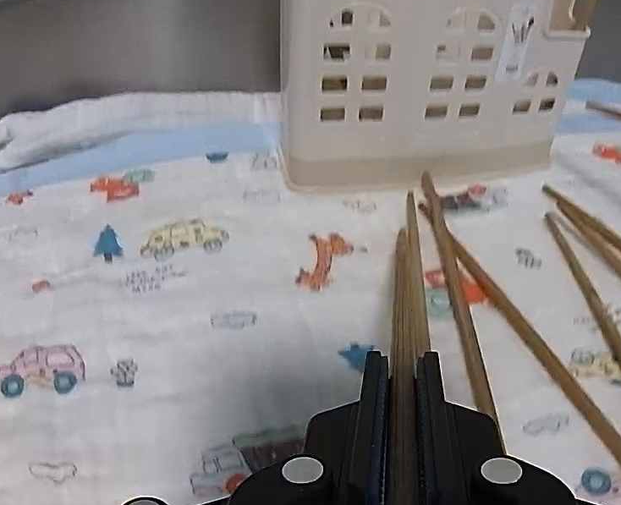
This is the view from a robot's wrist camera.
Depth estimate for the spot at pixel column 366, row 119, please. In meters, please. 0.292
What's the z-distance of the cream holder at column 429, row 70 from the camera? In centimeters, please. 27.3
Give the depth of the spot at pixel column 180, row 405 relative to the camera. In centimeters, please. 21.4
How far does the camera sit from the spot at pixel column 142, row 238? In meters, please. 0.290
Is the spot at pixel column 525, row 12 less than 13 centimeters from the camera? No
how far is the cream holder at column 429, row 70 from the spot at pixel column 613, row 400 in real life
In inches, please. 7.9
